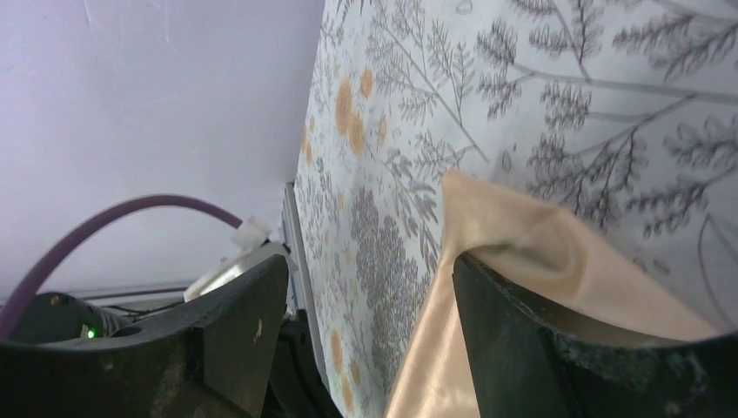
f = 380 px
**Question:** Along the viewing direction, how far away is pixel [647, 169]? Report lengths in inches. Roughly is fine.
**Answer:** 3 in.

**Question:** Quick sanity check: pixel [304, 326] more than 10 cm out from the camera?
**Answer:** yes

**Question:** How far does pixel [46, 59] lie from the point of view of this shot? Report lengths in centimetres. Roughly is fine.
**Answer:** 38 cm from the camera.

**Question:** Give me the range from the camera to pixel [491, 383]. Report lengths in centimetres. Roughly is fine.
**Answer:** Its depth is about 10 cm.

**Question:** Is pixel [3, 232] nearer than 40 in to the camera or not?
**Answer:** yes

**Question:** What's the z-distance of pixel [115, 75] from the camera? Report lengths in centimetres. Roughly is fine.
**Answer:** It's 41 cm away.

